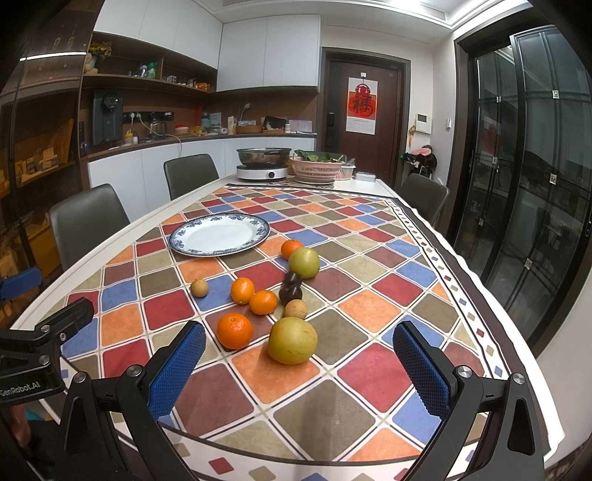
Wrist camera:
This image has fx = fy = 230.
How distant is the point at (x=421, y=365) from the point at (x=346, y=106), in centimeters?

267.6 cm

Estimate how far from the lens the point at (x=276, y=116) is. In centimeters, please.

207.0 cm

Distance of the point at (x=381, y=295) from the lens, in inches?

12.6 in

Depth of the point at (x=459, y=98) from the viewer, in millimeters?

1222 mm

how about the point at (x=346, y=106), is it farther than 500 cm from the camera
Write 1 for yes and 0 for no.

0

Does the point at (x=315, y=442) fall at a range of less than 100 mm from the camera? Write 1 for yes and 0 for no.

0

